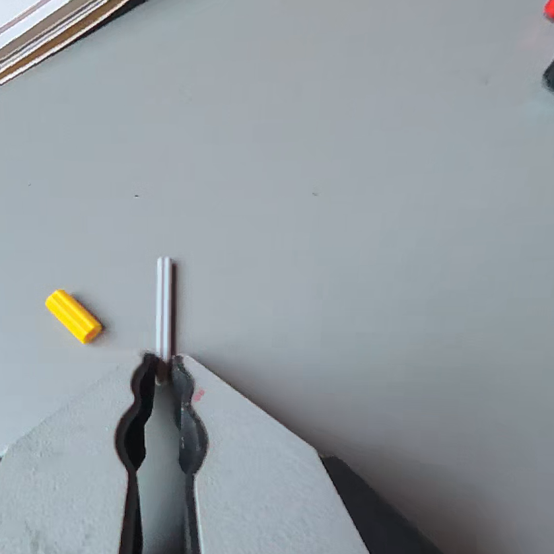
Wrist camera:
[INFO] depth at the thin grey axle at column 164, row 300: 15 cm
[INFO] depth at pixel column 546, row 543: 15 cm
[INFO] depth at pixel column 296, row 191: 18 cm
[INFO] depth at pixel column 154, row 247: 17 cm
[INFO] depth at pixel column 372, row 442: 15 cm
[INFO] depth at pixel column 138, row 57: 20 cm
